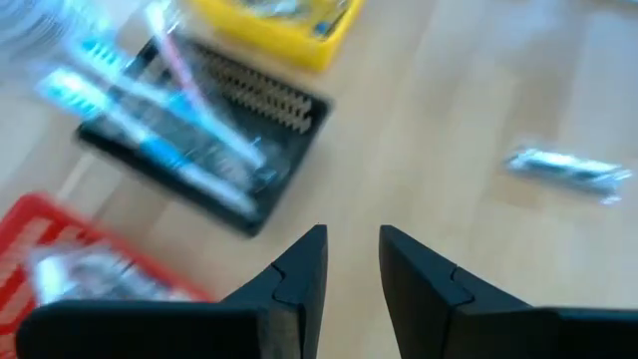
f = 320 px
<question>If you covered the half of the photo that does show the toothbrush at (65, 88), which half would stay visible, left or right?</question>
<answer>Right</answer>
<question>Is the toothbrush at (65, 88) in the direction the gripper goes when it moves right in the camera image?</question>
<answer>No</answer>
